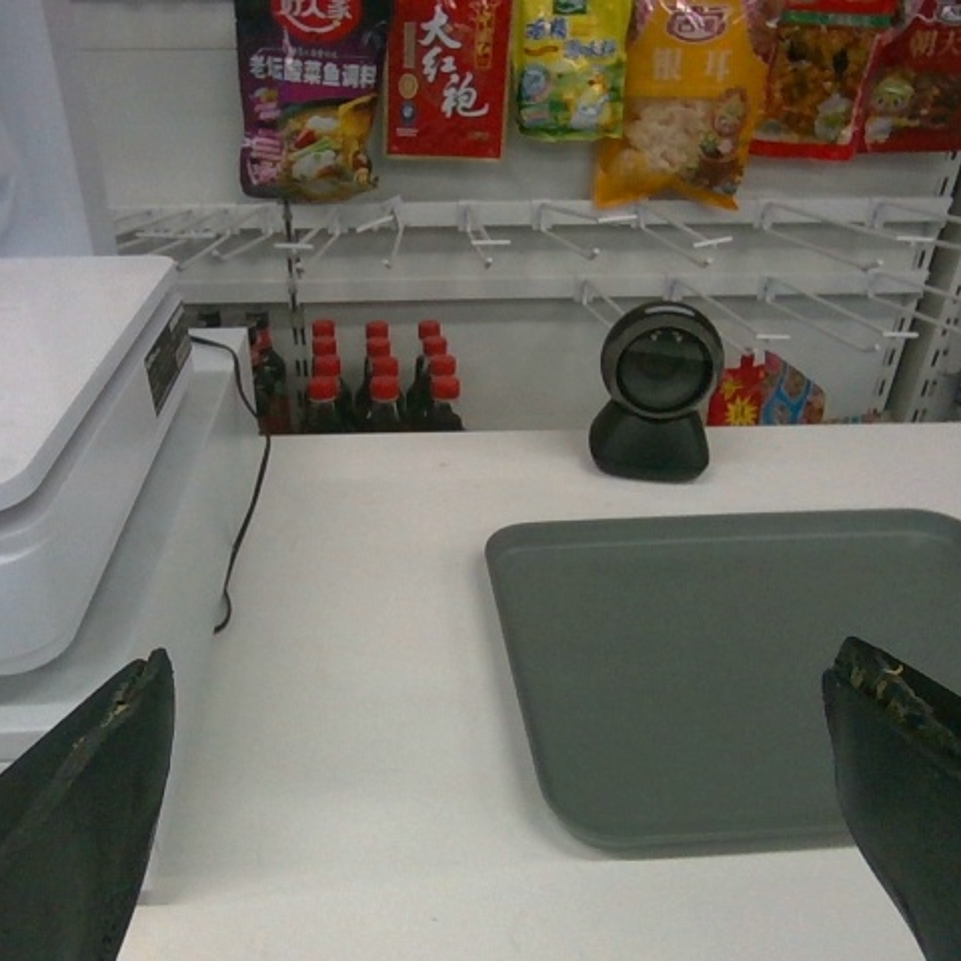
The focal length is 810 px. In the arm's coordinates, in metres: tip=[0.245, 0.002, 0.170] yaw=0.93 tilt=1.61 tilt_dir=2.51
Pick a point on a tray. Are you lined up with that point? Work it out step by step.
Tray: at (673, 641)
Going straight down, the gripper lands: below the image
Offset right in the image ≈ 0.138 m
Offset up in the image ≈ 0.296 m
Image right, in the arm's axes = (cos(yaw), sin(yaw)) = (cos(0.93), sin(0.93)) = (0.598, 0.802)
Image up, in the arm's axes = (-sin(yaw), cos(yaw)) = (-0.802, 0.598)
Move = offset right × image right + offset up × image up = 0.138 × (0.598, 0.802) + 0.296 × (-0.802, 0.598) = (-0.155, 0.288) m
Goal = tip + move = (0.245, 0.002) + (-0.155, 0.288) = (0.090, 0.290) m
Length of the move = √((-0.155)² + 0.288²) = 0.327 m
Lined up (within 0.02 m)? 0.327 ≥ 0.02, so no
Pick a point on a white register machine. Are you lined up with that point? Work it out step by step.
White register machine: at (11, 469)
Going straight down, the gripper lands: below the image
Offset right in the image ≈ -0.142 m
Offset up in the image ≈ 0.157 m
Image right, in the arm's axes = (cos(yaw), sin(yaw)) = (cos(0.93), sin(0.93)) = (0.598, 0.802)
Image up, in the arm's axes = (-sin(yaw), cos(yaw)) = (-0.802, 0.598)
Move = offset right × image right + offset up × image up = -0.142 × (0.598, 0.802) + 0.157 × (-0.802, 0.598) = (-0.211, -0.020) m
Goal = tip + move = (0.245, 0.002) + (-0.211, -0.020) = (0.034, -0.018) m
Length of the move = √((-0.211)² + (-0.020)²) = 0.212 m
Lined up (within 0.02 m)? 0.212 ≥ 0.02, so no
